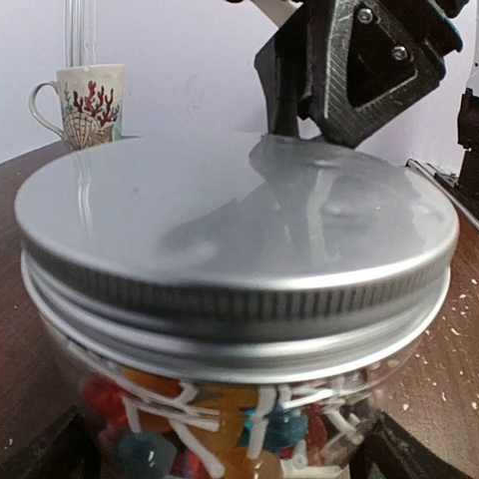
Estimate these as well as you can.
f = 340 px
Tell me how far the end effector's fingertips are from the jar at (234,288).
7.0 cm
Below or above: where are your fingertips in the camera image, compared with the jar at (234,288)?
below
